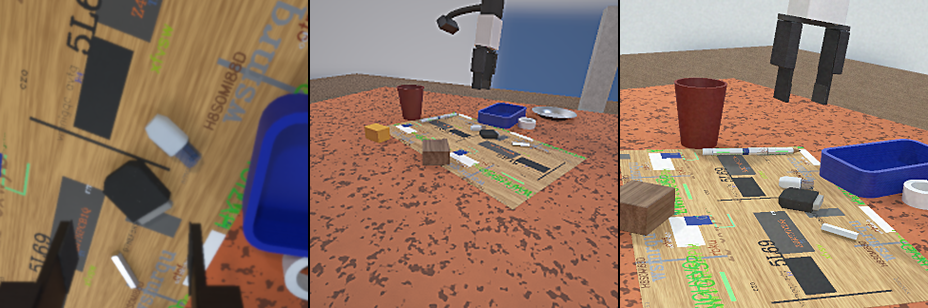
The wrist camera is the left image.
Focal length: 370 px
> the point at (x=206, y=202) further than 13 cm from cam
yes
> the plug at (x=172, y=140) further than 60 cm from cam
no
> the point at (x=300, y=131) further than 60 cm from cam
no
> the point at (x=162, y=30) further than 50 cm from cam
no
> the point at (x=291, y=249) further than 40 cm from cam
no
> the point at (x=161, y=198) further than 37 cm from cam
no
